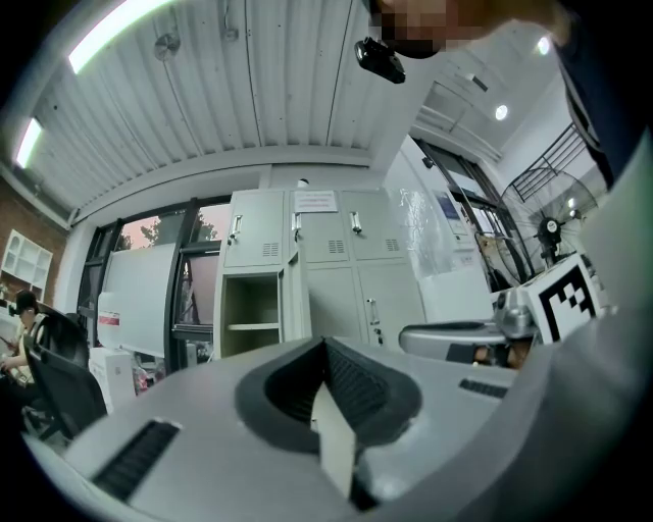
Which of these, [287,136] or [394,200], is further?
[287,136]

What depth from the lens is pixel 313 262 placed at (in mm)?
650

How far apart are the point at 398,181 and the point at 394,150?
38.5 cm

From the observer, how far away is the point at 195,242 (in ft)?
4.485

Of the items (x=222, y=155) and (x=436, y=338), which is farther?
(x=222, y=155)

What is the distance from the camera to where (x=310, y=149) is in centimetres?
145.0

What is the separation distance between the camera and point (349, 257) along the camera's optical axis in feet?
2.230

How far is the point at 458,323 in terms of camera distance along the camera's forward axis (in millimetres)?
117

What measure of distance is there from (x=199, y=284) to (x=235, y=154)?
143.1cm

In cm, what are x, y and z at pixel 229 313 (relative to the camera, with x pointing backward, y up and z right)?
(-58.2, -22.2, -41.4)

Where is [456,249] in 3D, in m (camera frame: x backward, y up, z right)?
(-1.354, 0.137, 1.397)

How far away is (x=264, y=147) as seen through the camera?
1.401m

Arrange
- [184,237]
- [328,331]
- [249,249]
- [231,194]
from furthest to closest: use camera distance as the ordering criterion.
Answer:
[231,194] > [184,237] > [249,249] > [328,331]

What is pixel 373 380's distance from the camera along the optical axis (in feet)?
0.179

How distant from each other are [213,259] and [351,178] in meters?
1.647

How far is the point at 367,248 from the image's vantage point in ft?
2.324

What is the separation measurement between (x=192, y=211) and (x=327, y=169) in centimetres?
164.7
